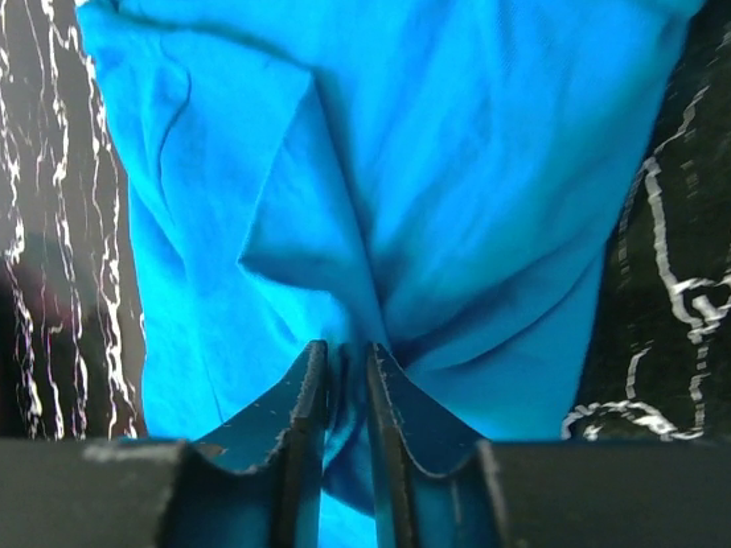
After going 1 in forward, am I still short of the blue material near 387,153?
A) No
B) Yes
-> B)
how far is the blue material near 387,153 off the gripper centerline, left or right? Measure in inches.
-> 0.5 in right
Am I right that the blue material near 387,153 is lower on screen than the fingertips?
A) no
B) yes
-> A)
